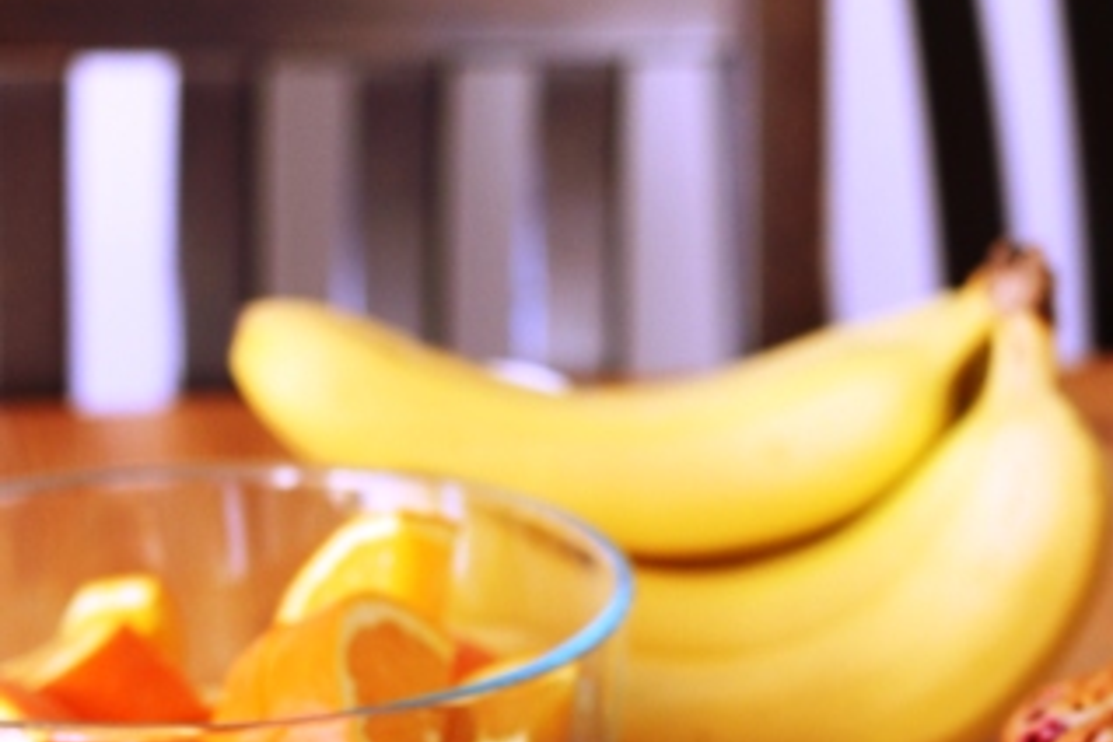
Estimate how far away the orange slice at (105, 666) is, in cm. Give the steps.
Endpoints: (4, 674), (185, 678)
Actual size ≈ 3.6 cm
Apparent size = √((185 - 4)² + (678 - 674)²) = 181 px
Focal length ≈ 5030 px
Distance = focal length · actual size / apparent size = 5030 · 3.6 / 181 = 100.0 cm
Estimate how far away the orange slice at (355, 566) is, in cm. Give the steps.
Endpoints: (286, 587), (450, 592)
Actual size ≈ 3.4 cm
Apparent size = √((450 - 286)² + (592 - 587)²) = 164 px
Distance = focal length · actual size / apparent size = 5030 · 3.4 / 164 = 104.3 cm
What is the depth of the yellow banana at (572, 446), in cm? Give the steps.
Endpoints: (231, 374), (980, 355)
Actual size ≈ 16.7 cm
Apparent size = √((980 - 231)² + (374 - 355)²) = 749 px
Distance = focal length · actual size / apparent size = 5030 · 16.7 / 749 = 112.2 cm
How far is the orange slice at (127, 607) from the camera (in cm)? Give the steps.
Endpoints: (61, 614), (177, 638)
Actual size ≈ 2.5 cm
Apparent size = √((177 - 61)² + (638 - 614)²) = 118 px
Distance = focal length · actual size / apparent size = 5030 · 2.5 / 118 = 106.6 cm
